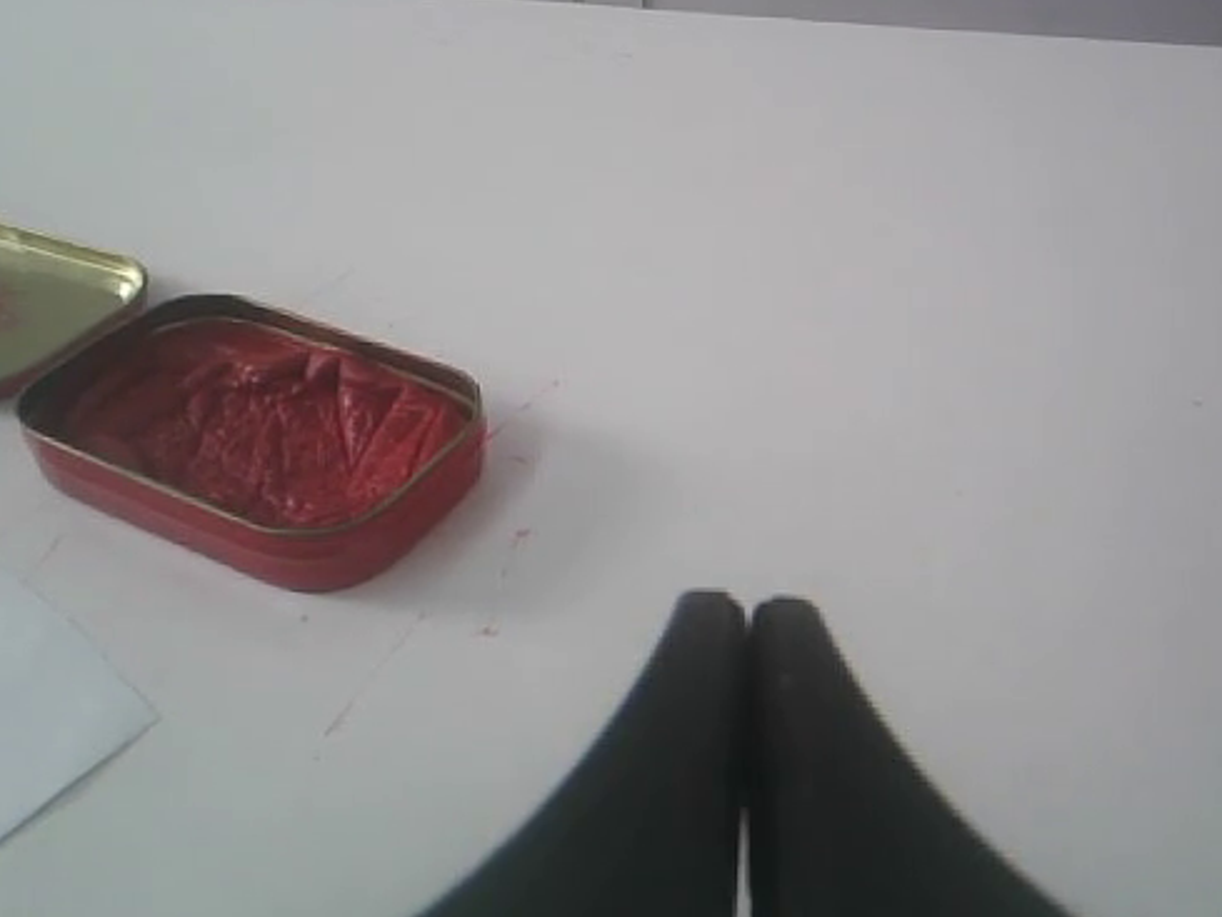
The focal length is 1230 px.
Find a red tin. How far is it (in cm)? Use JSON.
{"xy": [338, 555], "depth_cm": 33.5}
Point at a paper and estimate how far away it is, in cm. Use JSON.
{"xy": [43, 713], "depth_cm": 31.1}
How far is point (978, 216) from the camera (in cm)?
51.8
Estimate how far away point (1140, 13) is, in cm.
82.1
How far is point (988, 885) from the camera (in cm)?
6.9
